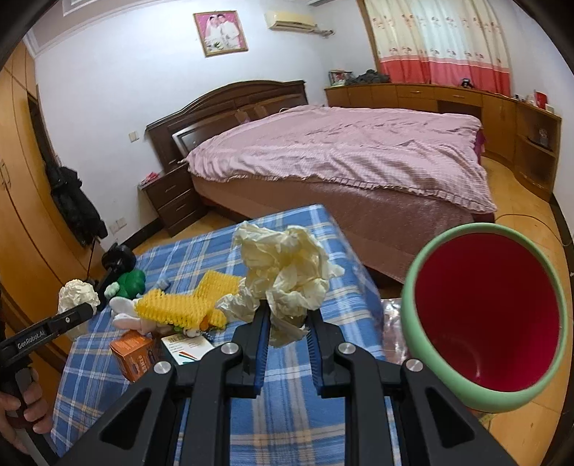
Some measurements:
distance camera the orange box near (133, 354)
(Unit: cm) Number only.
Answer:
18.0
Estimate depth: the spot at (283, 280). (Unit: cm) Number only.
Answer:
10.5
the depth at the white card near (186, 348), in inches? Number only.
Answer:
7.8
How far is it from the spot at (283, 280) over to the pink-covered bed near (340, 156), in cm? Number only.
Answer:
79.8
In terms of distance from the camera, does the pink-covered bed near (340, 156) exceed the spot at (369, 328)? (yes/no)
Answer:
Yes
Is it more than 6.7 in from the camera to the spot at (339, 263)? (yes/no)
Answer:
Yes
